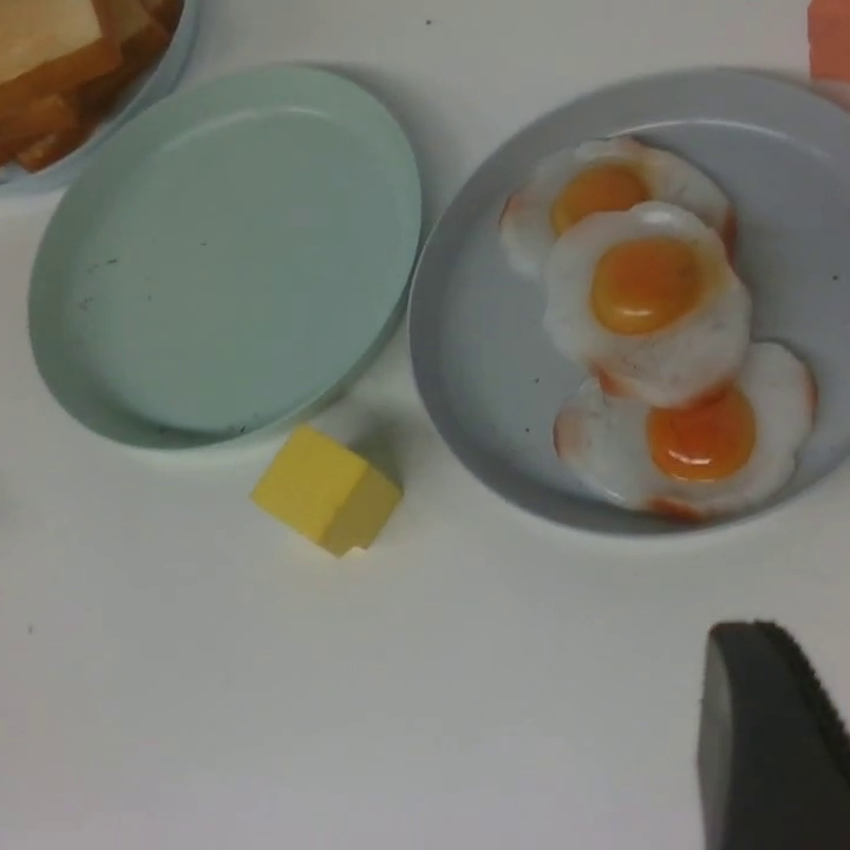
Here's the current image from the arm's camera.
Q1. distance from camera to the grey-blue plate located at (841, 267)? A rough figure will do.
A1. 382 mm

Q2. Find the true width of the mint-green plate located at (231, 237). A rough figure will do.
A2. 185 mm

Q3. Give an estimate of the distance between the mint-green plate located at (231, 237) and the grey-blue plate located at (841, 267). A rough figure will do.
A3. 258 mm

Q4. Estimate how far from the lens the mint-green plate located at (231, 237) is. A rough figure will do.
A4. 481 mm

